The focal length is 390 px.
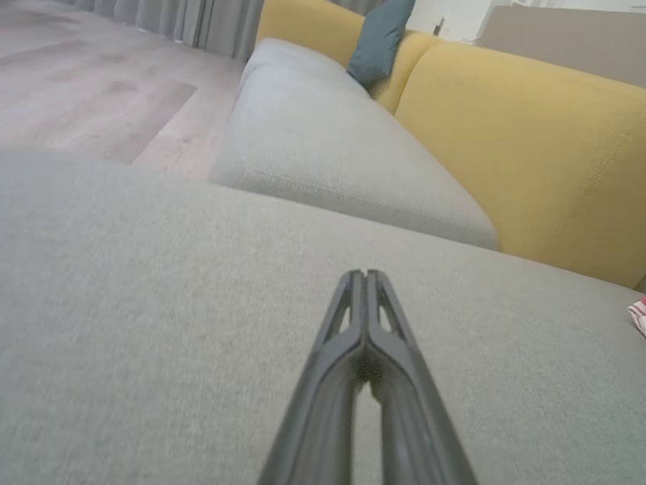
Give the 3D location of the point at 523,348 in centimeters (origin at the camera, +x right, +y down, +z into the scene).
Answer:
(18.0, 9.6, 32.9)

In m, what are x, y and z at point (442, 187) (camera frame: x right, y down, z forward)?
(0.255, -0.117, 0.806)

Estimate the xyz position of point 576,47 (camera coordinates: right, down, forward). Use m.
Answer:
(0.797, -0.619, 1.133)

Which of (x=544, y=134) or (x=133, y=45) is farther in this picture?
(x=133, y=45)

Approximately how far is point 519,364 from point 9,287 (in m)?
0.367

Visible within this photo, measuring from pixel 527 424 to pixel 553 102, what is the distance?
740 mm

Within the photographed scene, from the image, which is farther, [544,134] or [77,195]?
[544,134]

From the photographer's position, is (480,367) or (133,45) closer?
(480,367)

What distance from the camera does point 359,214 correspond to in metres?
0.670

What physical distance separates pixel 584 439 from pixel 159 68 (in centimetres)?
264.6

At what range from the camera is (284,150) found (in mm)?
684

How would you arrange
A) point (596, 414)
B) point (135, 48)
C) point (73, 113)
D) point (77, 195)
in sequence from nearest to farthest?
point (596, 414) < point (77, 195) < point (73, 113) < point (135, 48)

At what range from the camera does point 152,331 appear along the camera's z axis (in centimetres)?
24.3

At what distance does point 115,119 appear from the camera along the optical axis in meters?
1.496

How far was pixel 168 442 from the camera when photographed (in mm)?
192

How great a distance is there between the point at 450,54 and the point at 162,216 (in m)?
1.295

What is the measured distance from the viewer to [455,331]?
1.054ft

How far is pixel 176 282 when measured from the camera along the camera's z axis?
284 millimetres

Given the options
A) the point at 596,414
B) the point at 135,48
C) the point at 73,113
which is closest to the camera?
the point at 596,414

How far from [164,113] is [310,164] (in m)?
1.295

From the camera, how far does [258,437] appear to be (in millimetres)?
205

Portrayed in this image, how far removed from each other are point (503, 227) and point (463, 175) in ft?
0.795

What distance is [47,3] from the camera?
9.692 ft
